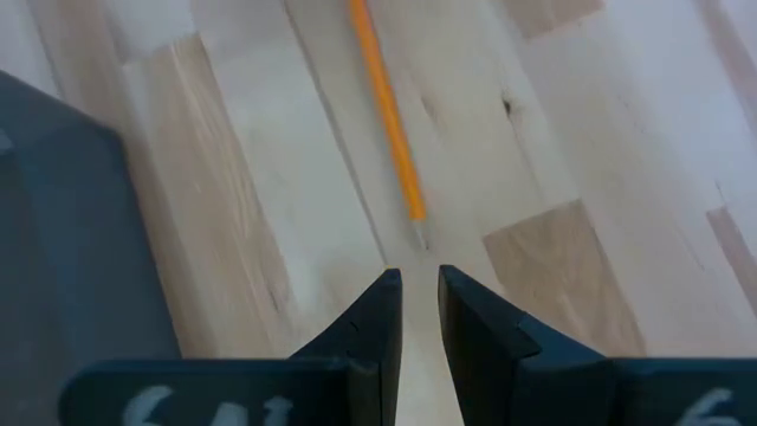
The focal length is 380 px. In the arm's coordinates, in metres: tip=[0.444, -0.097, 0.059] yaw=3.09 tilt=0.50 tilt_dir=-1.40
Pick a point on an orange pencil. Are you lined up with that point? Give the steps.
Orange pencil: pixel (385, 99)
Spot straight below the gripper: (422, 278)
Gap right in the picture ≈ -0.015 m
Gap up in the picture ≈ 0.080 m
Picture right, in the arm's axes = (cos(yaw), sin(yaw)) = (cos(3.09), sin(3.09)) = (-0.999, 0.052)
Picture up, in the arm's axes = (-sin(yaw), cos(yaw)) = (-0.052, -0.999)
Move = gap right · picture right + gap up · picture up = -0.015 · (-0.999, 0.052) + 0.080 · (-0.052, -0.999) = (0.011, -0.081) m
New position = tip + move = (0.444, -0.097) + (0.011, -0.081) = (0.455, -0.178) m
Distance to move = √(0.011² + (-0.081)²) = 0.082 m
Lined up (within 0.02 m)? 0.082 ≥ 0.02, so no
